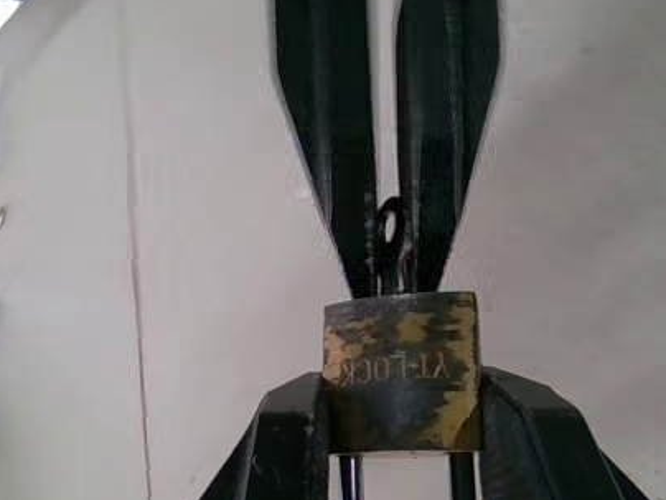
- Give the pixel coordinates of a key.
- x=388, y=240
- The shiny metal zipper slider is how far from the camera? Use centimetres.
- No shiny metal zipper slider in view, so I can't say.
